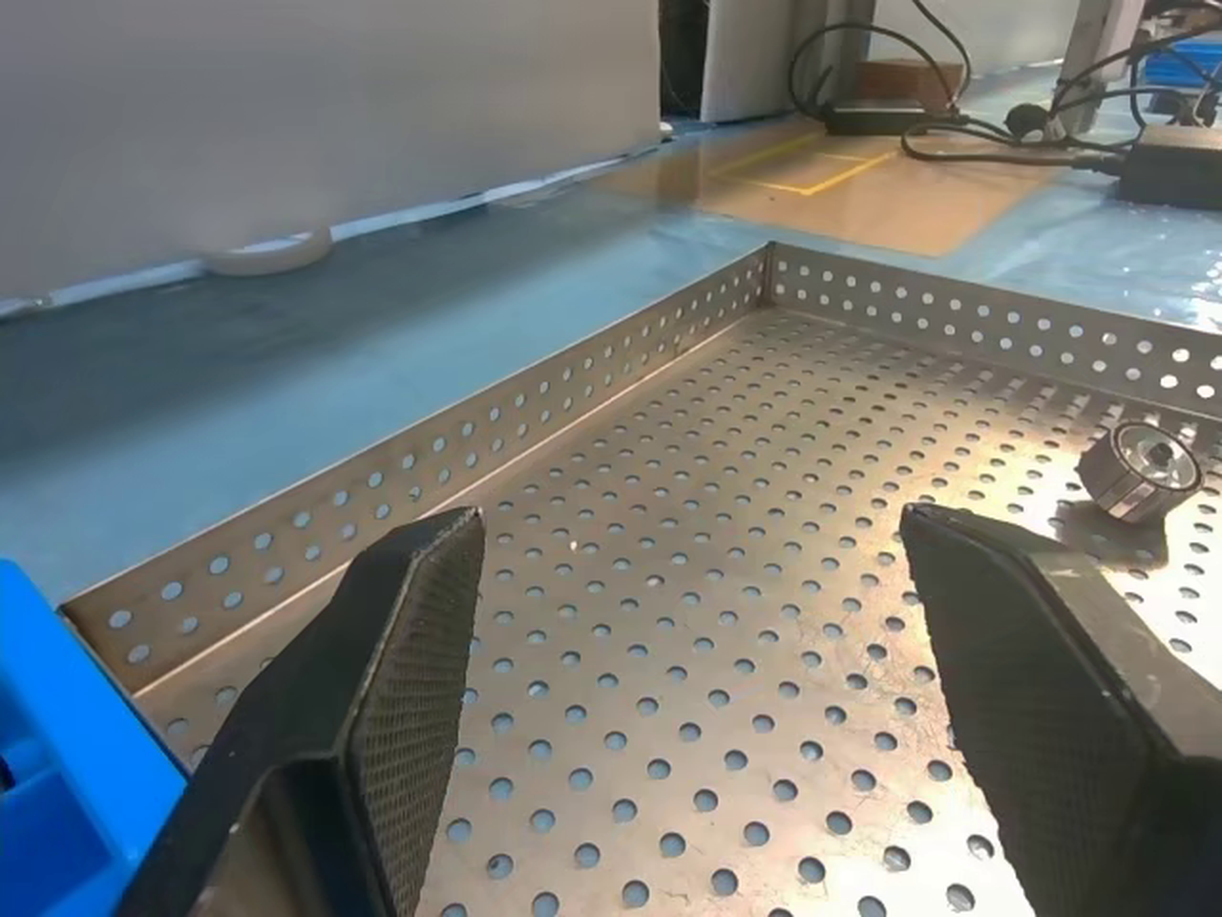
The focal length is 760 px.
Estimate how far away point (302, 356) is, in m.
0.417
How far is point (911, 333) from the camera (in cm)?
42.0
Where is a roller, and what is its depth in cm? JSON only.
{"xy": [1140, 472], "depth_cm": 27.7}
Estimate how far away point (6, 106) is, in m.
0.416
